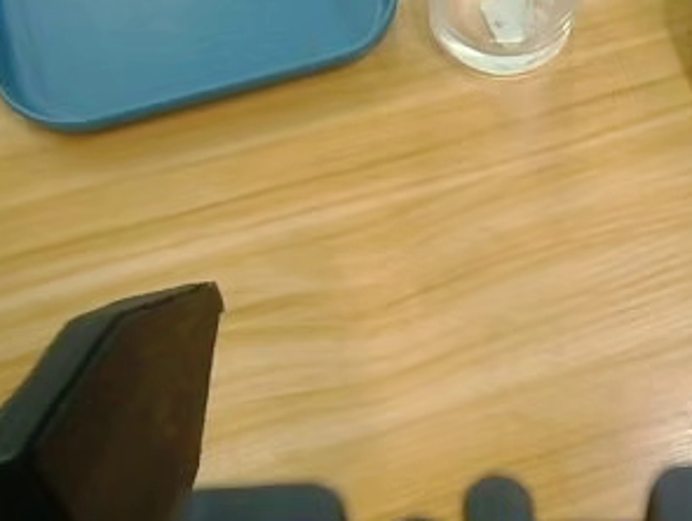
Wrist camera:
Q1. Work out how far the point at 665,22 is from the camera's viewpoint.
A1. approx. 30.7 cm

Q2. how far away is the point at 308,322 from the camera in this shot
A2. approx. 28.4 cm

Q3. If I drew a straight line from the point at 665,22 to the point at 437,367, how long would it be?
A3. approx. 18.8 cm

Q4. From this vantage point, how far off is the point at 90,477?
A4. approx. 8.7 cm

